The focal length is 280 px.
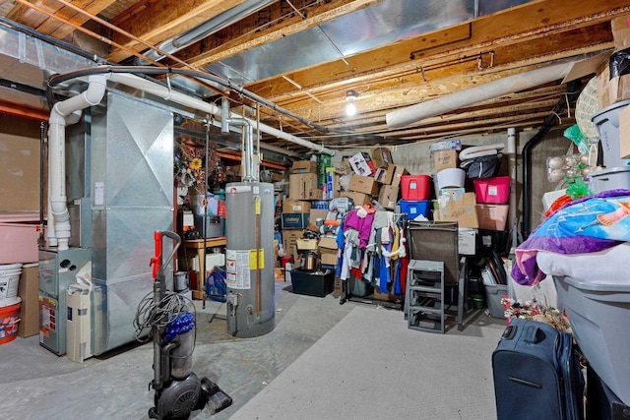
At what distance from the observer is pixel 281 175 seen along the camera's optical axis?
6750 mm

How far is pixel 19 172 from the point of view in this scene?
330 centimetres

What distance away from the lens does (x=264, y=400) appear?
1.98 meters

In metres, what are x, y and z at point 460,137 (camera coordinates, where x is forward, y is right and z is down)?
(4.93, 2.52, -1.26)

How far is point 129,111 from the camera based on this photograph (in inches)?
107

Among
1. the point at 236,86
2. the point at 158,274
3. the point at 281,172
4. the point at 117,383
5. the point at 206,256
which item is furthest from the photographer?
the point at 281,172

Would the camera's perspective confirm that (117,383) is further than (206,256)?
No

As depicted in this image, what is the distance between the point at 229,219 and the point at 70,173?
66.7 inches

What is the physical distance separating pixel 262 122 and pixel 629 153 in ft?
12.9

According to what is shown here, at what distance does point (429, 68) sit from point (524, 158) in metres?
2.77

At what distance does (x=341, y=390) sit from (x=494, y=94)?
9.51ft

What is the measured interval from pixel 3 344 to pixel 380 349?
3.68 meters

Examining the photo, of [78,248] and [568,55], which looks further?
[78,248]

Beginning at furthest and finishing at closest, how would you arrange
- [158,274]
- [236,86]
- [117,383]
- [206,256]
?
[206,256] > [236,86] > [117,383] > [158,274]

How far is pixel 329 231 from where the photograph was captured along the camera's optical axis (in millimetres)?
4863

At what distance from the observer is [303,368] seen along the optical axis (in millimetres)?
2383

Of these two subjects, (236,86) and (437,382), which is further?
(236,86)

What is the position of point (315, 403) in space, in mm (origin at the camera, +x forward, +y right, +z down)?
(1957, 3, 1334)

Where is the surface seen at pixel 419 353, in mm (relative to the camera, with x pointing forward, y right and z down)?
(2639, 973, 1333)

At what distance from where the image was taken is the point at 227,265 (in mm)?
3037

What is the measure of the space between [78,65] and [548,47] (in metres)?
3.86

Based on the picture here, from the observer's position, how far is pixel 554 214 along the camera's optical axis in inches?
44.5

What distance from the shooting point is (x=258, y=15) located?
6.81ft
